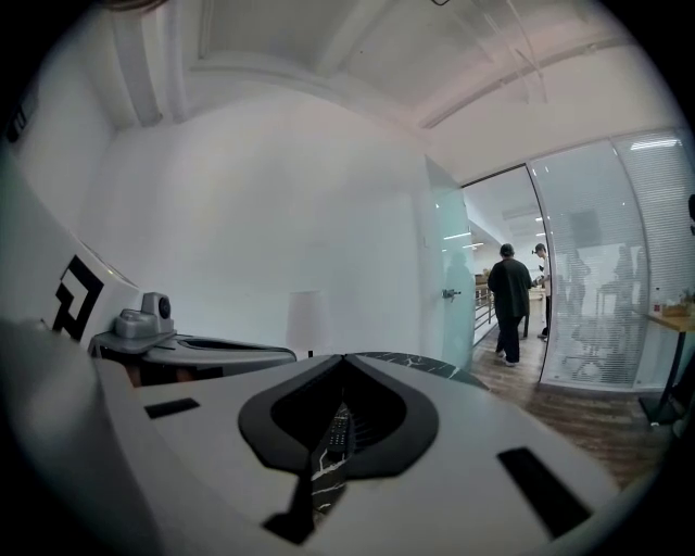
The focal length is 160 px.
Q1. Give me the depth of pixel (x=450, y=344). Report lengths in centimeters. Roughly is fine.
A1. It's about 131 cm away.

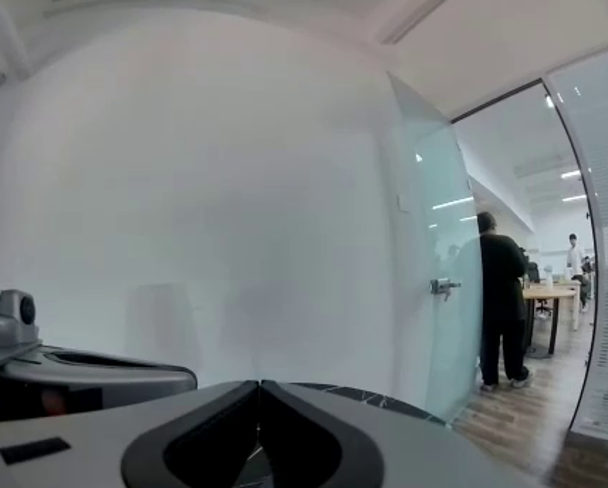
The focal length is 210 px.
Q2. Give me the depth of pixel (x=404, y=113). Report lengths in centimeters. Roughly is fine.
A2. It's about 134 cm away.

